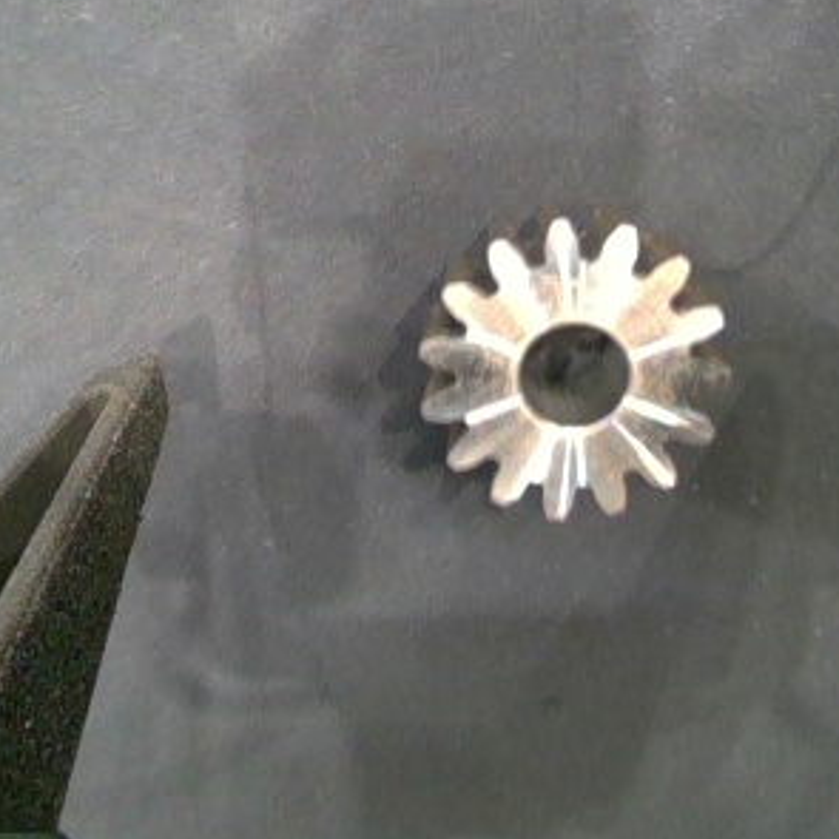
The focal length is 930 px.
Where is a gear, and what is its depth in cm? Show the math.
Position in the image: (570, 365)
Edge pixels: (419, 354), (696, 382)
Apparent span = √((696 - 419)² + (382 - 354)²) = 278 px
Actual span ≈ 4.0 cm
Distance from the camera = focal length × actual span / apparent span = 930 × 4.0 / 278 = 13.4 cm
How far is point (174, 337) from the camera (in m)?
0.151
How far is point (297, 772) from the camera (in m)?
0.179
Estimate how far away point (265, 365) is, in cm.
15.1
